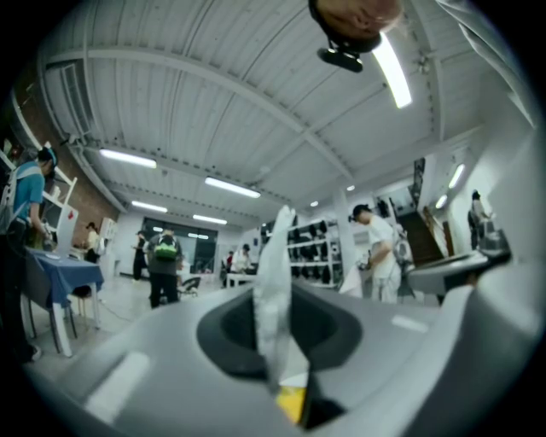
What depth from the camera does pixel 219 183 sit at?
235.0cm

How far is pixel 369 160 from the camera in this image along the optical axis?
212.7 centimetres

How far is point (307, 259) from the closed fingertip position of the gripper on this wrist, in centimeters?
258.2

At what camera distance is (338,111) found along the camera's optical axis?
1.213m

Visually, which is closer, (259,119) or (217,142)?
(259,119)

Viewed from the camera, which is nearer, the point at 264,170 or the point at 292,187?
the point at 264,170

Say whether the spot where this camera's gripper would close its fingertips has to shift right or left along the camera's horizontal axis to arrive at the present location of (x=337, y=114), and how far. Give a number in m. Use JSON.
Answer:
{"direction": "right", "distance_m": 0.814}

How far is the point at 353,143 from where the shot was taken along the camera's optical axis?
1.806 m

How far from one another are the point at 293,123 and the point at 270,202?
2.691 metres

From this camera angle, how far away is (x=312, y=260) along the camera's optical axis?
8.081ft

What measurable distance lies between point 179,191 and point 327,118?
3866 millimetres

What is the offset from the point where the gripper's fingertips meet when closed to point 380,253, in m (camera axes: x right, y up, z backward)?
(0.986, -0.265, -0.851)

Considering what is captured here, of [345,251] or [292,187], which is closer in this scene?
[345,251]

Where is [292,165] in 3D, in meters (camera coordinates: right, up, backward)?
(0.371, 1.090, -2.426)

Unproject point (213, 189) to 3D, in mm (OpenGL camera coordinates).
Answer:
(-1602, 796, -3195)

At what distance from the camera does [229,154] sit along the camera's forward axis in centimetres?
212.9

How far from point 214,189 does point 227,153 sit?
4.595 feet

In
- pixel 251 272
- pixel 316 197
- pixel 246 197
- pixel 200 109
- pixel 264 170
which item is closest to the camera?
pixel 200 109

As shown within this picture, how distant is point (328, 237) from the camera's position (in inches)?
88.87

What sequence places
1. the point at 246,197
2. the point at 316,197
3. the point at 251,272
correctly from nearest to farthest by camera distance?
the point at 251,272
the point at 316,197
the point at 246,197

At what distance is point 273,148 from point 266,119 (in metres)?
0.547

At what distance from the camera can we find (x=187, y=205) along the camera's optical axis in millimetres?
3749

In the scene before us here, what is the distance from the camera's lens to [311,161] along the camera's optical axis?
2318 mm

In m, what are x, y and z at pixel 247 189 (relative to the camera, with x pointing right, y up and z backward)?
(-0.535, 0.636, -2.588)

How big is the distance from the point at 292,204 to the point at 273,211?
0.966m

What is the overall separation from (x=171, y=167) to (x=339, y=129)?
120.47 inches

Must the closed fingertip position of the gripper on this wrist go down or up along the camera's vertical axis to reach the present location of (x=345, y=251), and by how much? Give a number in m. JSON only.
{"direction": "down", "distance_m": 0.584}
